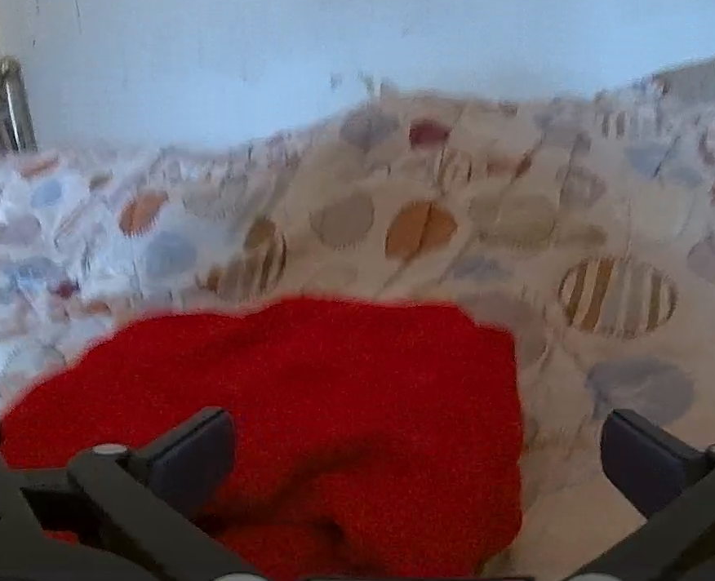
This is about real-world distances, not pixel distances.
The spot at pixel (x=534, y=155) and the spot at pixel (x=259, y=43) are 112 cm apart.
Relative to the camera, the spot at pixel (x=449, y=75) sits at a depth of 136 cm.
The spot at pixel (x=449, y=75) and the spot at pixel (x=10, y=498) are 142 cm apart.
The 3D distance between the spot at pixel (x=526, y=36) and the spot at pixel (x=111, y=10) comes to 117 cm.
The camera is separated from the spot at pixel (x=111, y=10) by 154 cm.
